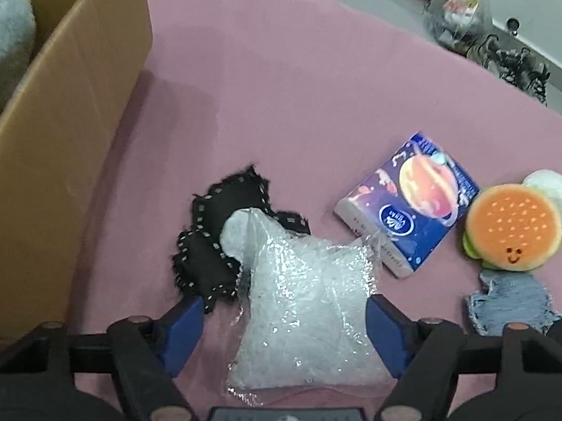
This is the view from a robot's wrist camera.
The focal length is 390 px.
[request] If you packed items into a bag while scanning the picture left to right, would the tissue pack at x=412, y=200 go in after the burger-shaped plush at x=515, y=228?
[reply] no
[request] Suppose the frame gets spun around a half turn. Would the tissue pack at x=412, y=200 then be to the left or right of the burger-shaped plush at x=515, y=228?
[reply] right
